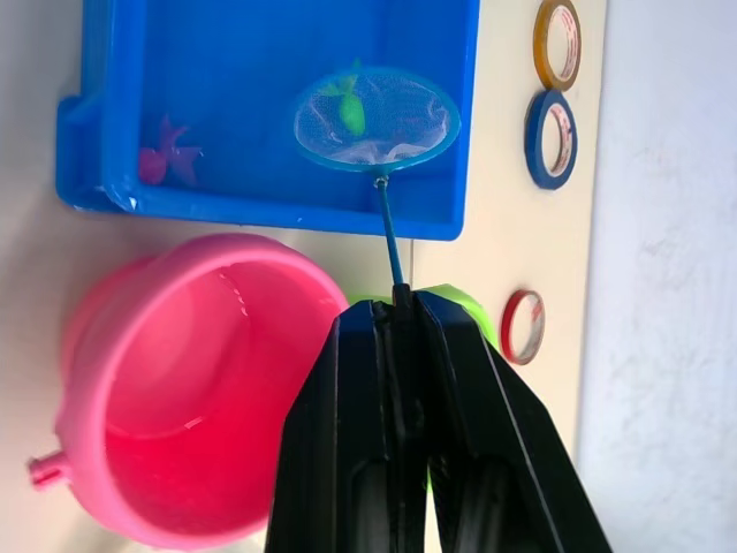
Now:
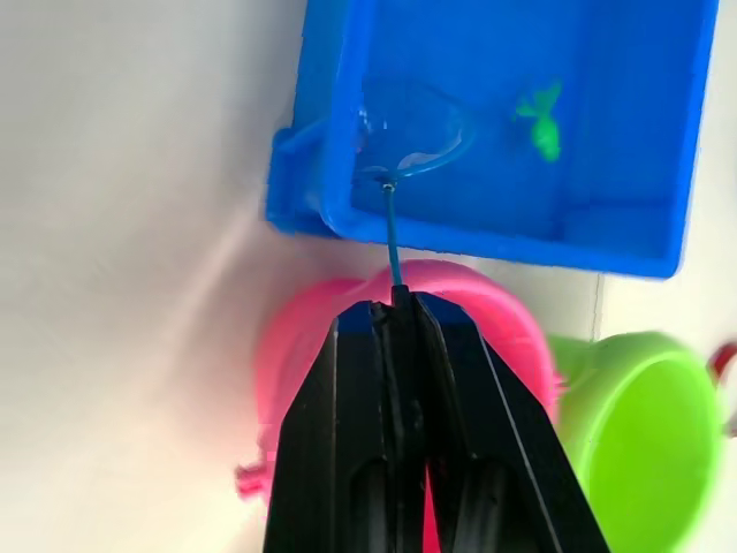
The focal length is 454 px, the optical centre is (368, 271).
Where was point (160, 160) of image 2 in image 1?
out of view
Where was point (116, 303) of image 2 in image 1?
out of view
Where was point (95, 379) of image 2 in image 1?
out of view
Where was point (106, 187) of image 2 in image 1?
out of view
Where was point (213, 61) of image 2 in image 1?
out of view
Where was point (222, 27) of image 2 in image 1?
out of view
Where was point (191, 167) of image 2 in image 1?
out of view
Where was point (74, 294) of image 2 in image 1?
out of view
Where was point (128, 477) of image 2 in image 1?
out of view
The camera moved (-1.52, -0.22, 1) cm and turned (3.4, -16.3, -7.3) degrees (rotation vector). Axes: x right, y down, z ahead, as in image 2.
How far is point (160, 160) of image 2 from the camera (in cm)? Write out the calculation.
Same point in image 1: out of view, so can't triangulate
Depth by eye ≈ 19.3 cm
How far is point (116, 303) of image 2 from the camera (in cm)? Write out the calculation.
Same point in image 1: out of view, so can't triangulate
Depth by eye ≈ 19.1 cm
